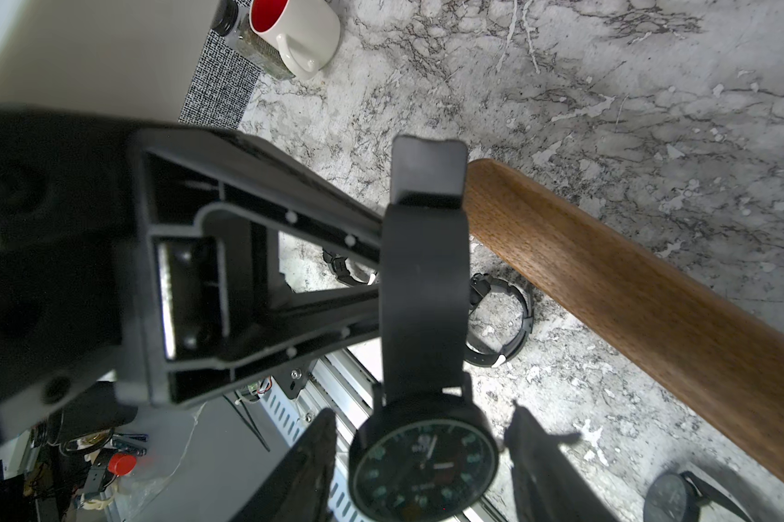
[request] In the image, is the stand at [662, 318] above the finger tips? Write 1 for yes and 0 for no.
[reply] 1
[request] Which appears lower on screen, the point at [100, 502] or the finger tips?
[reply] the point at [100, 502]
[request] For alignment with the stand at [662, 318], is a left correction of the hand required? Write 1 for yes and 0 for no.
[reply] 0
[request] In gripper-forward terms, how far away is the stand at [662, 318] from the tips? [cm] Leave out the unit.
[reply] 6.3
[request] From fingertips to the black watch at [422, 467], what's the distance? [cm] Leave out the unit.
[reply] 1.5
